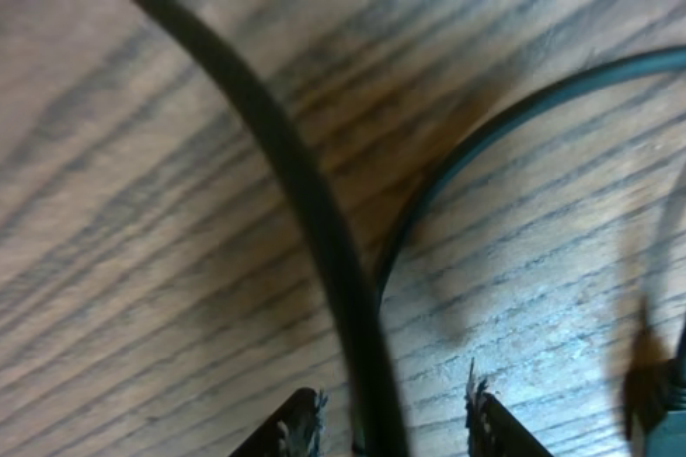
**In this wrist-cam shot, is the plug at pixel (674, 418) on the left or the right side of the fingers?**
Right.

